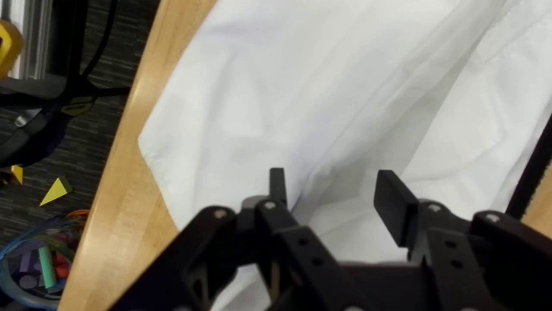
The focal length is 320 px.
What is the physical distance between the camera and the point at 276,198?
13.0cm

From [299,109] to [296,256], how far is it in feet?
0.53

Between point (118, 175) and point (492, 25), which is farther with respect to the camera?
point (118, 175)

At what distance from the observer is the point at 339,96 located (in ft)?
0.75

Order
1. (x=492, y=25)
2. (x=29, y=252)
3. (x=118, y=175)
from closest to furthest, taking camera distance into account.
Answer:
(x=492, y=25) < (x=118, y=175) < (x=29, y=252)

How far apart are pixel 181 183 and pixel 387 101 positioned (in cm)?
17.5

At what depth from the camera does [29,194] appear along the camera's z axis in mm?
1357

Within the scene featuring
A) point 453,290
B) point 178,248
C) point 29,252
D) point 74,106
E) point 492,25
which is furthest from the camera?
point 29,252

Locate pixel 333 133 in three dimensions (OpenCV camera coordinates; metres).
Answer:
(0.041, -0.016, 0.229)

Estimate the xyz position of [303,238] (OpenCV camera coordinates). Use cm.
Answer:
(0.8, 2.5, 9.6)

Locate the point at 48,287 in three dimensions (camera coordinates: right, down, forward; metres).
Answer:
(-0.851, 0.492, 1.186)

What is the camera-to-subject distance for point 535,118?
0.705 feet

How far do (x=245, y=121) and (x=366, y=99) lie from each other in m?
0.09

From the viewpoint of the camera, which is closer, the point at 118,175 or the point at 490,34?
the point at 490,34

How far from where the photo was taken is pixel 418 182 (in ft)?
0.79

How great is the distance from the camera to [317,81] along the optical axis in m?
0.24

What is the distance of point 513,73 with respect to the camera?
21.2cm

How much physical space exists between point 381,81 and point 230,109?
0.378 feet

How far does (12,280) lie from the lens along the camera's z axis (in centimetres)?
119.1

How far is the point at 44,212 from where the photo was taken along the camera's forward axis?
1.38 meters

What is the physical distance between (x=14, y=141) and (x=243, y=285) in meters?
0.27

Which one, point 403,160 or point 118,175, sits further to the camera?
point 118,175
